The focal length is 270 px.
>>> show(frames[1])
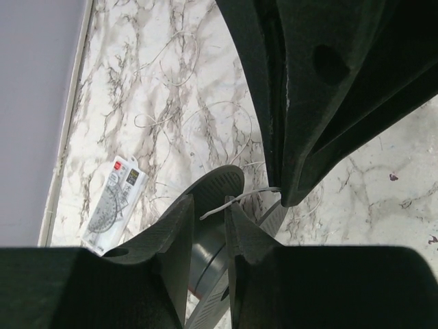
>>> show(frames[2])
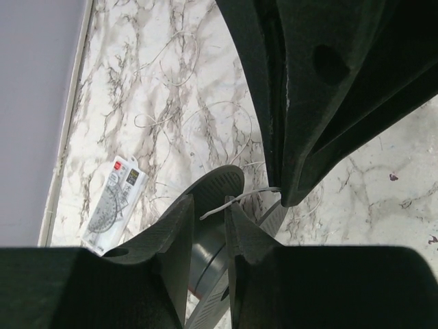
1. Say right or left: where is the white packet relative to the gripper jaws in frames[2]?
left
